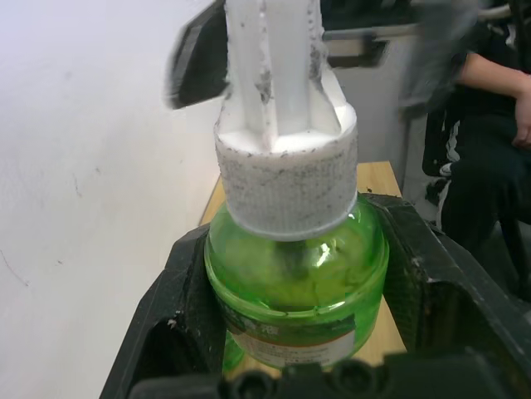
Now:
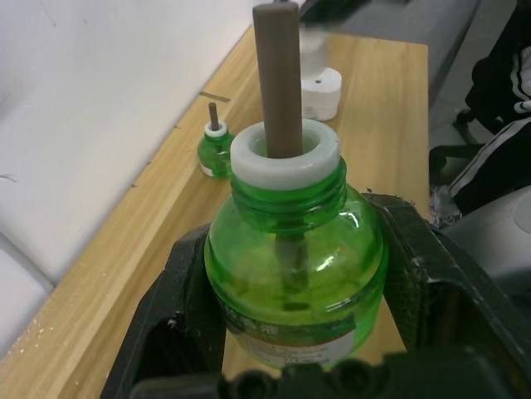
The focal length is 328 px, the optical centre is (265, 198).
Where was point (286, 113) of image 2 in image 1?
moved
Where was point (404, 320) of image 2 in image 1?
on the gripper
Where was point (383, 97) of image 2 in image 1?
hidden
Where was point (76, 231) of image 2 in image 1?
out of view
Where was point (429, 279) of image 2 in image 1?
on the gripper
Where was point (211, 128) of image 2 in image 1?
hidden
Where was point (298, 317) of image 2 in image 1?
moved
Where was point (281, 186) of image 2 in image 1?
moved
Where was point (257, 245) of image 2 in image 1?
moved
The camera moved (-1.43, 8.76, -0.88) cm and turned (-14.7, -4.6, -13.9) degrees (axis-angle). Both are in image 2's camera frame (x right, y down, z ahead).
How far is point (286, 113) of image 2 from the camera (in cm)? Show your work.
Same point in image 1: it moved, so can't triangulate
Estimated depth ~ 6.5 cm
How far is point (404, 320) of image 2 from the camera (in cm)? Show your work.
Same point in image 1: it moves with the camera, so can't triangulate
Estimated depth ~ 7.2 cm
